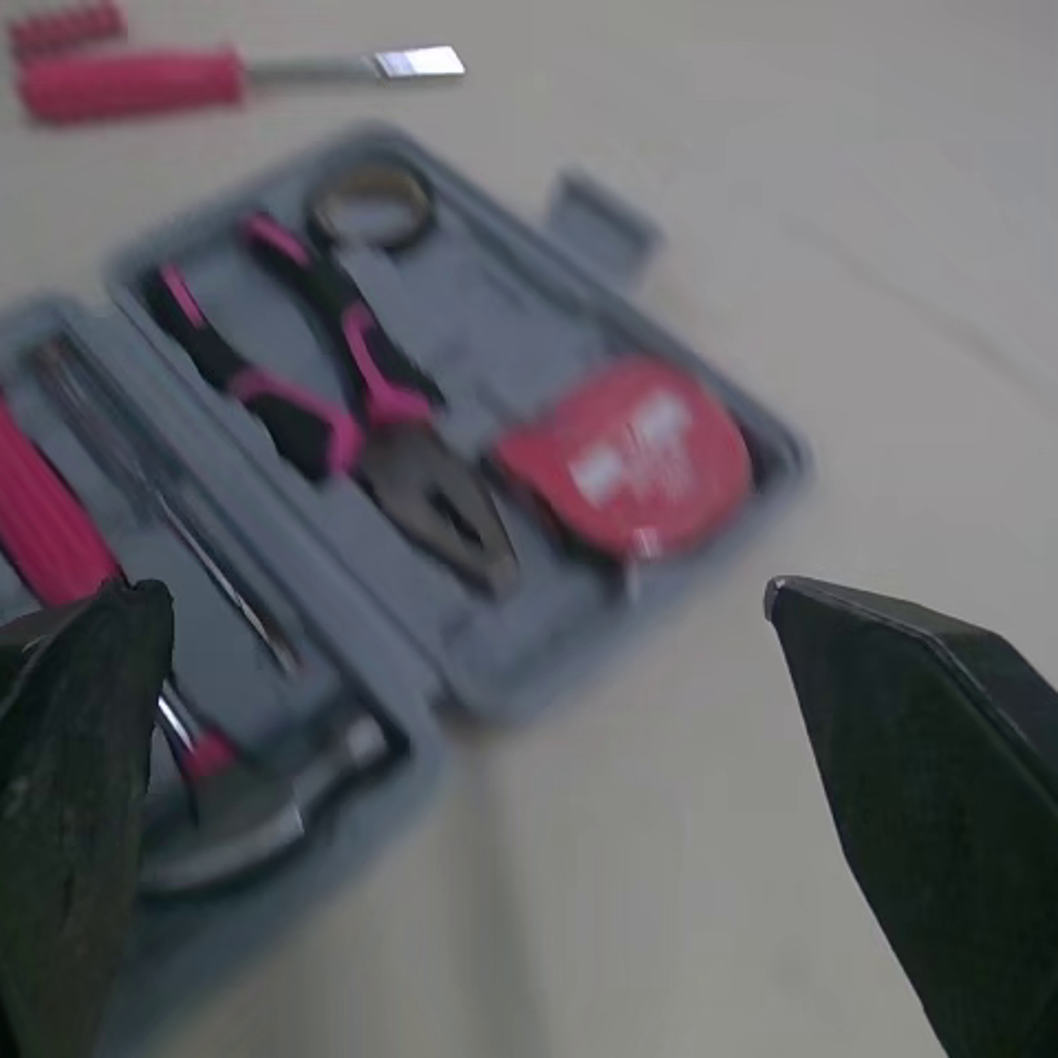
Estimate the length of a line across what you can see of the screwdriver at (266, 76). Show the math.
Physical size ≈ 17.3 cm
Edges: (18, 93), (460, 63)
Apparent size = √((460 − 18)² + (93 − 63)²) = 443 px
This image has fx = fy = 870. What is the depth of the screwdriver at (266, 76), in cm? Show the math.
Depth = focal length × physical size / apparent size = 870 × 17.3 / 443 = 34.0 cm
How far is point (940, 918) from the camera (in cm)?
7.0
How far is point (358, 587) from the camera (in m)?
0.214
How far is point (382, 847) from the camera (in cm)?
18.2
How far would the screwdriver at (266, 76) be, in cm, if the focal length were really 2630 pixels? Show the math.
Depth = focal length × physical size / apparent size = 2630 × 17.3 / 443 = 102.7 cm
